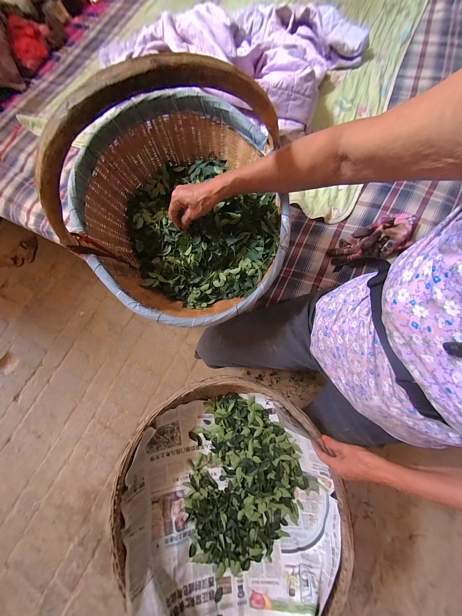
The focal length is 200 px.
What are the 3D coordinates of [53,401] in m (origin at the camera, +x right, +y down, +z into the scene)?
(-1.008, 0.532, 1.117)

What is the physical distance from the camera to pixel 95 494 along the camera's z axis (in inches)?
38.92

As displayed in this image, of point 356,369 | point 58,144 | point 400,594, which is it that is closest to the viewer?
point 58,144

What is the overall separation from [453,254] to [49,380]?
166.7 cm

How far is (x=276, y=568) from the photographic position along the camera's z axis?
1.711 feet

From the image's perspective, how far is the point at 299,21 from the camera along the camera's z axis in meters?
0.684

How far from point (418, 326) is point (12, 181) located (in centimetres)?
124.2

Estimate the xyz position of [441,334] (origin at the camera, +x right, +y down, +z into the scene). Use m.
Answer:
(0.215, 0.027, 0.200)

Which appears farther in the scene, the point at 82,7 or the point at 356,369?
the point at 82,7

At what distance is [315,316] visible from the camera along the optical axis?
42.6cm

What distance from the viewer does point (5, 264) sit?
1300 mm

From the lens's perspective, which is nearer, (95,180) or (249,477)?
(95,180)

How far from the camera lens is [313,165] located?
309mm

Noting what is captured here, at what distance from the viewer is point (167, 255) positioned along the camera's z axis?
0.510 m

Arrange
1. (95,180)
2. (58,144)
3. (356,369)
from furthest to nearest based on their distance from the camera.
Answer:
(95,180) > (356,369) > (58,144)

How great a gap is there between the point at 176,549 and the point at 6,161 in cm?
144.4

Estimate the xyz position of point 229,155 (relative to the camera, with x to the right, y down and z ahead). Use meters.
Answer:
(-0.003, -0.390, 0.500)

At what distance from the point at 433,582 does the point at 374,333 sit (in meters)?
1.344

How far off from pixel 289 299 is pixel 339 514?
0.530 metres

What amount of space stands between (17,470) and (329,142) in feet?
5.811

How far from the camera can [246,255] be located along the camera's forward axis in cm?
46.3

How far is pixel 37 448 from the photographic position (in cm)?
103.2

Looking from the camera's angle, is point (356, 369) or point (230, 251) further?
point (230, 251)
